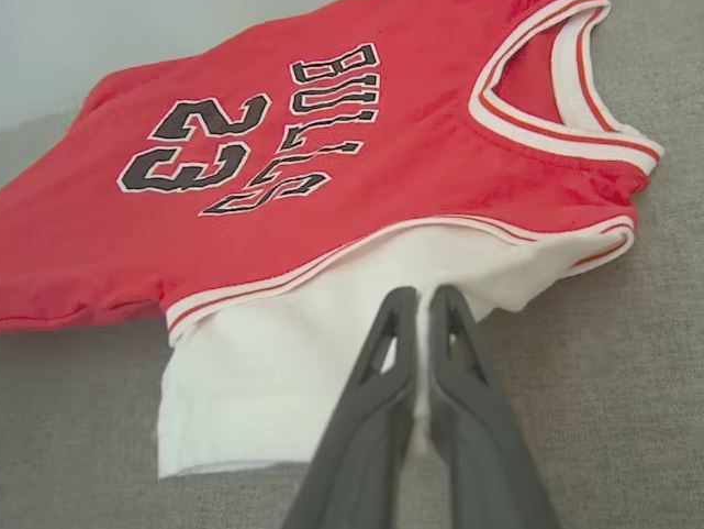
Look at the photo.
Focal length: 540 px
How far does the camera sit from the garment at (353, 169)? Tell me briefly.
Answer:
The range from the camera to the garment at (353, 169) is 11.0 in.
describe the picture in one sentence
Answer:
A dark two-finger gripper is at the white sleeve of a red Bulls number 23 jersey lying on a grey fabric surface.
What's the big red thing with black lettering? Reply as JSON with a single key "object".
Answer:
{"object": "basketball jersey"}
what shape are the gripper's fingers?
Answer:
long, tapering toward the tips
